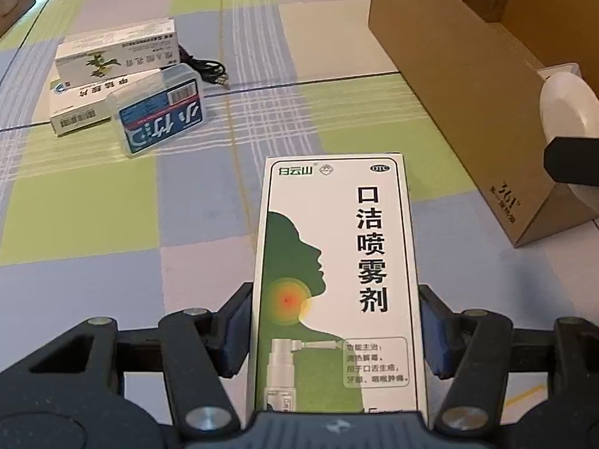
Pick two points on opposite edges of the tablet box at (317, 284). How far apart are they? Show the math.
Actual span: about 5.3 cm
Edges: (255, 283), (417, 286)
Span in pixels = sqrt((417 - 255)^2 + (286 - 283)^2) = 162 px
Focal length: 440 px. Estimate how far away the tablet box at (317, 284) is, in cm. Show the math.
Depth = focal length * actual span / span in pixels = 440 * 5.3 / 162 = 14.4 cm
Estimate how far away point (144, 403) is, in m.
0.232
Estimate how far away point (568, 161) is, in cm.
15.8
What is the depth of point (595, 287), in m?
0.314
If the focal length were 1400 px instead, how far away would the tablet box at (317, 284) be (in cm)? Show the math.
Depth = focal length * actual span / span in pixels = 1400 * 5.3 / 162 = 45.8 cm
